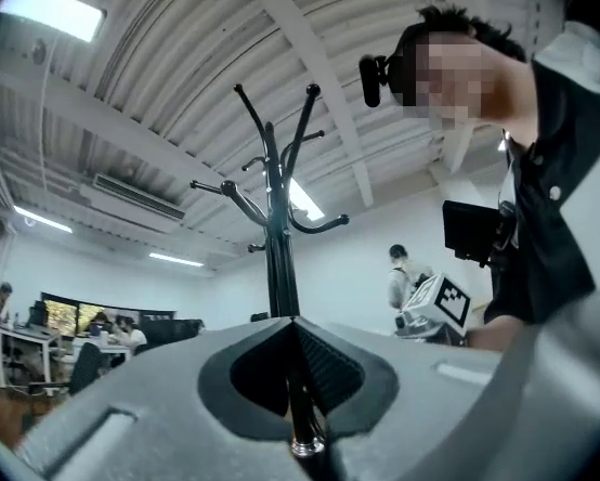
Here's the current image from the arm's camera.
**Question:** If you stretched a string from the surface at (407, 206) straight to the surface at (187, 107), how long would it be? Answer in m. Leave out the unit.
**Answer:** 3.51

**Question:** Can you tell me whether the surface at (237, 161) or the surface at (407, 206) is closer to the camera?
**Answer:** surface at (237, 161)

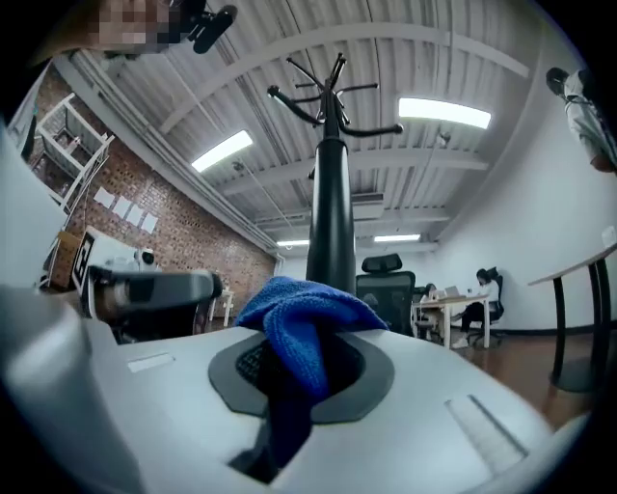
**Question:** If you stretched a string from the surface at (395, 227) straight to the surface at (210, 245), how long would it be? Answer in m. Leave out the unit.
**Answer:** 4.96

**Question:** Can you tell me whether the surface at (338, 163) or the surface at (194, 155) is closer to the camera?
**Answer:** surface at (338, 163)

